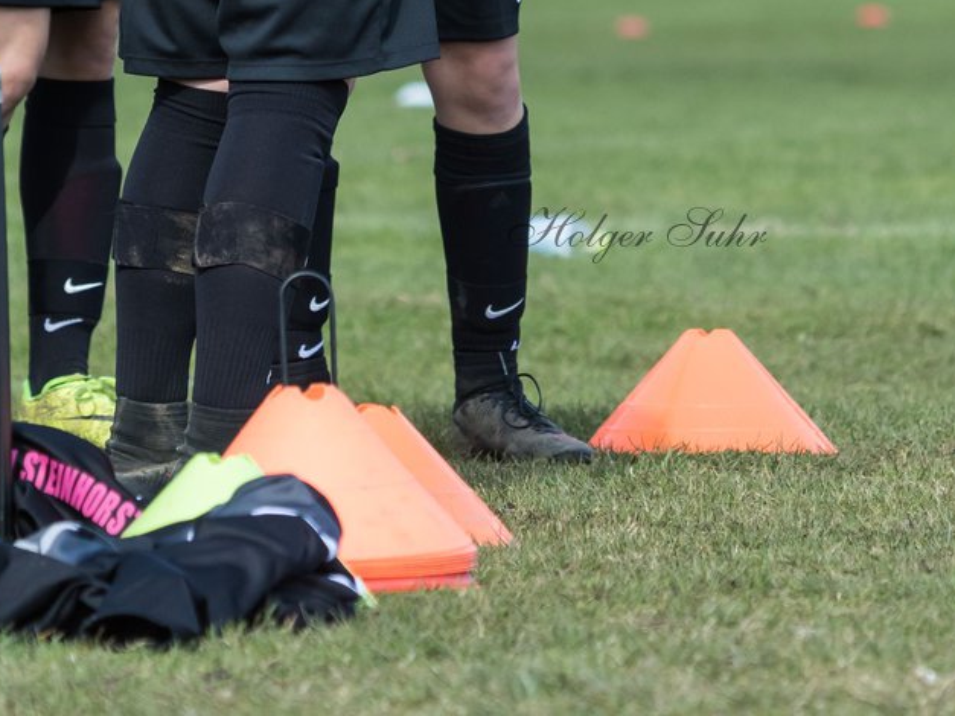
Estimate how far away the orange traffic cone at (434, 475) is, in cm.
815.6
